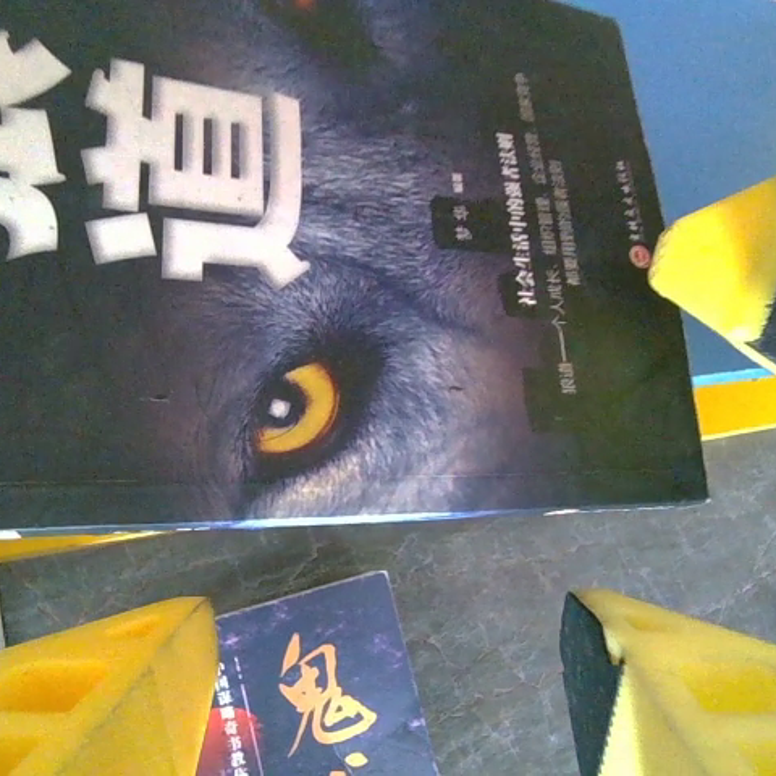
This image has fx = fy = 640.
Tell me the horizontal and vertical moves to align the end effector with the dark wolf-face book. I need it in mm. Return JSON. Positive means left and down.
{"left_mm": 32, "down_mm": -38}

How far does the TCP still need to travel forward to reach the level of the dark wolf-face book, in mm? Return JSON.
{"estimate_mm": 60}

